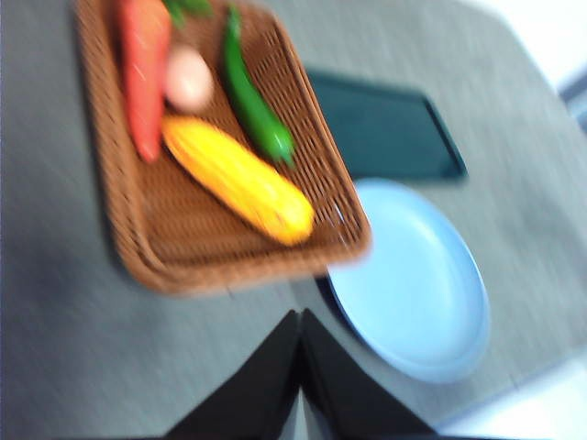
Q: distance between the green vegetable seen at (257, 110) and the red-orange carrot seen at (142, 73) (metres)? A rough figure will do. 0.10
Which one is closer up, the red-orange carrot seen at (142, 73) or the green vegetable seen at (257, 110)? red-orange carrot
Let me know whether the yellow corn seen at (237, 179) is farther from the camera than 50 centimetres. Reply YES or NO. NO.
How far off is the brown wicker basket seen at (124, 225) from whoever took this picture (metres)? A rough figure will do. 0.25
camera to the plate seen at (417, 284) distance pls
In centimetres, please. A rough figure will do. 44
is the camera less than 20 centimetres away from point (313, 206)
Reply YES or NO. NO.
